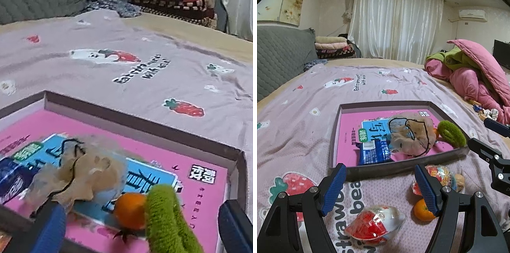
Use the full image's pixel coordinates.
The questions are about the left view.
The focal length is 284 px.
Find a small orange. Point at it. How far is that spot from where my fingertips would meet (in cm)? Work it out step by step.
Where the fingertips would meet: pixel (146, 209), depth ≈ 12.9 cm
Small orange: pixel (131, 210), depth ≈ 22.7 cm
Forward = object depth - fingertip depth = 22.7 - 12.9 = 9.8 cm
Right of the fingertips ≈ -1.2 cm
Down from the fingertips ≈ 2.8 cm
Total distance = √(forward² + right² + down²) = √(9.8² + (-1.2)² + 2.8²) = 10.3 cm
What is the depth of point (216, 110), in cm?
53.9
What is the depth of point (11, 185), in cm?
23.3
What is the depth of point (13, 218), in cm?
19.1
